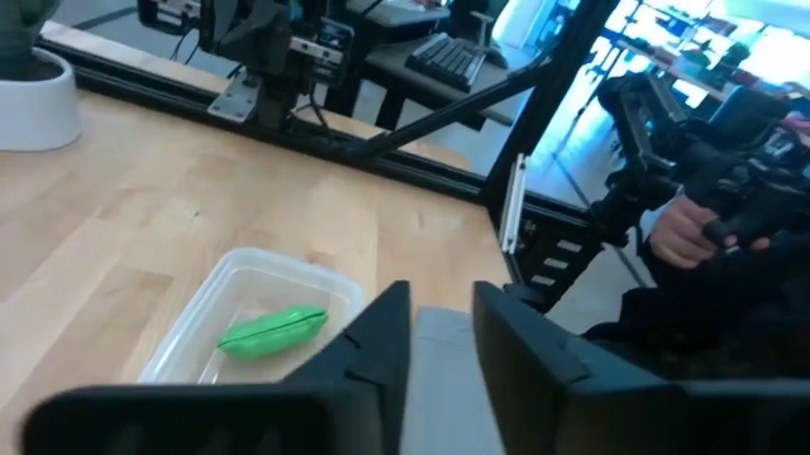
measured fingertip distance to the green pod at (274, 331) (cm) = 24.9
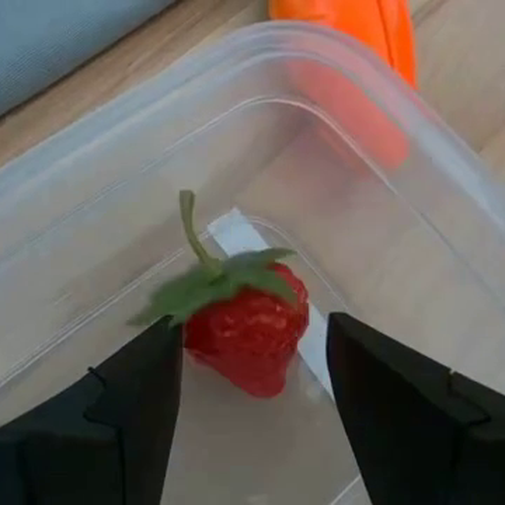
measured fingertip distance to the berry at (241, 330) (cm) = 0.7
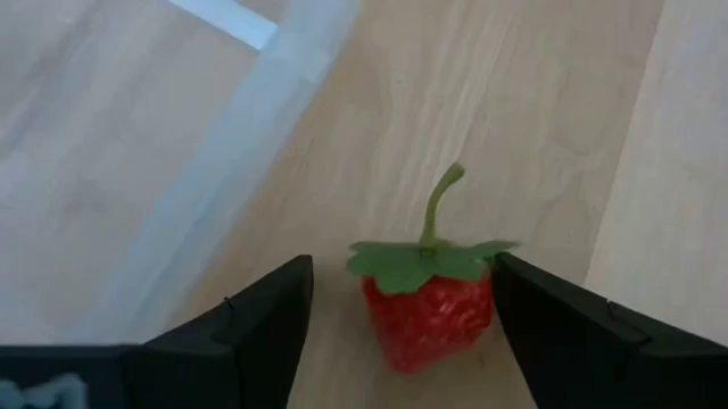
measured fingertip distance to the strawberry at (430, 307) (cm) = 2.5
